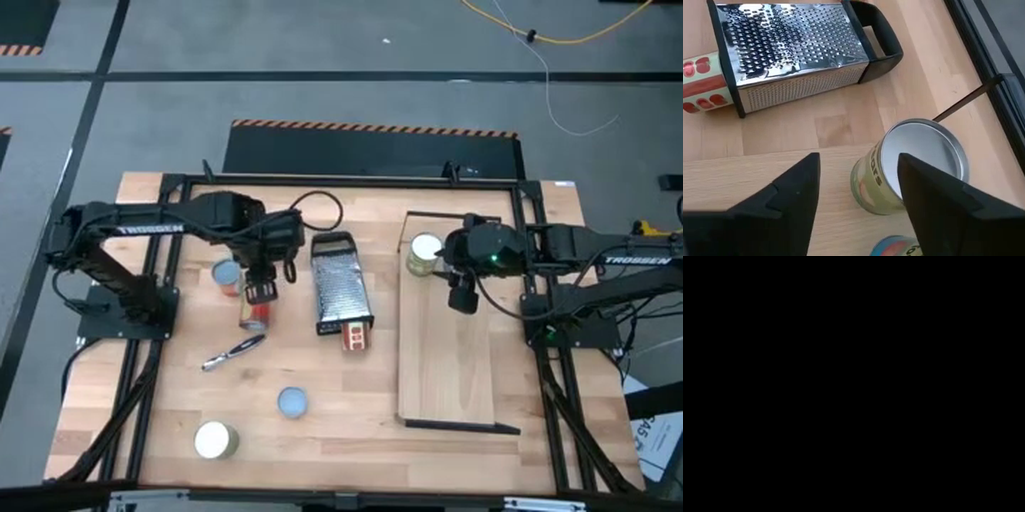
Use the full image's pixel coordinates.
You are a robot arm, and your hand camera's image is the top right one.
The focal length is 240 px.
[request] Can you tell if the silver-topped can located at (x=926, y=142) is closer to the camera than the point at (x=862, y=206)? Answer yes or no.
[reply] yes
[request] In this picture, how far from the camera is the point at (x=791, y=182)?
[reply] I'd say 74mm.
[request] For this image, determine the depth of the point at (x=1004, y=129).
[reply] The camera is 382mm from the point at (x=1004, y=129).
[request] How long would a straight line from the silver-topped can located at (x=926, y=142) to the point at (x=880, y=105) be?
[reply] I'd say 177mm.
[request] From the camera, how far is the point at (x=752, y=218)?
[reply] Around 40mm.
